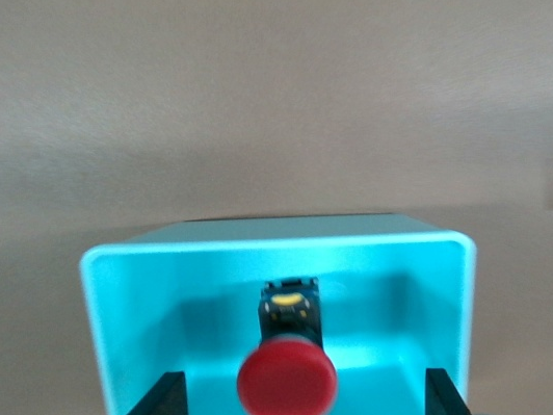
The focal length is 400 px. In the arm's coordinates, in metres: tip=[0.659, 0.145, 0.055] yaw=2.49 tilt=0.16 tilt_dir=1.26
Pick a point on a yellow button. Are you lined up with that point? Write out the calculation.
Yellow button: at (283, 300)
Going straight down, the gripper lands at: (308, 379)
Gap right in the image: about -0.010 m
Gap up in the image: about 0.028 m
Image right, in the arm's axes = (cos(yaw), sin(yaw)) = (cos(2.49), sin(2.49)) = (-0.795, 0.606)
Image up, in the arm's axes = (-sin(yaw), cos(yaw)) = (-0.606, -0.795)
Move = gap right * image right + gap up * image up = -0.010 * (-0.795, 0.606) + 0.028 * (-0.606, -0.795) = (-0.009, -0.028) m
Target = tip + move = (0.659, 0.145) + (-0.009, -0.028) = (0.650, 0.117) m
Length of the move = sqrt((-0.009)^2 + (-0.028)^2) = 0.029 m
Lined up (within 0.02 m)? 0.029 >= 0.02, so no
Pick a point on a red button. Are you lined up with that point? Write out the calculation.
Red button: at (287, 379)
Going straight down, the gripper lands at: (308, 379)
Gap right in the image: about -0.008 m
Gap up in the image: about 0.009 m
Image right, in the arm's axes = (cos(yaw), sin(yaw)) = (cos(2.49), sin(2.49)) = (-0.795, 0.606)
Image up, in the arm's axes = (-sin(yaw), cos(yaw)) = (-0.606, -0.795)
Move = gap right * image right + gap up * image up = -0.008 * (-0.795, 0.606) + 0.009 * (-0.606, -0.795) = (0.001, -0.012) m
Target = tip + move = (0.659, 0.145) + (0.001, -0.012) = (0.660, 0.133) m
Length of the move = sqrt(0.001^2 + (-0.012)^2) = 0.012 m
Lined up (within 0.02 m)? 0.012 < 0.02, so yes
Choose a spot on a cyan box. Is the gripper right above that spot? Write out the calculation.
Cyan box: at (172, 292)
Going straight down, the gripper lands at: (308, 379)
Gap right in the image: about -0.072 m
Gap up in the image: about 0.017 m
Image right, in the arm's axes = (cos(yaw), sin(yaw)) = (cos(2.49), sin(2.49)) = (-0.795, 0.606)
Image up, in the arm's axes = (-sin(yaw), cos(yaw)) = (-0.606, -0.795)
Move = gap right * image right + gap up * image up = -0.072 * (-0.795, 0.606) + 0.017 * (-0.606, -0.795) = (0.047, -0.057) m
Target = tip + move = (0.659, 0.145) + (0.047, -0.057) = (0.706, 0.088) m
Length of the move = sqrt(0.047^2 + (-0.057)^2) = 0.074 m
Lined up (within 0.02 m)? 0.074 >= 0.02, so no
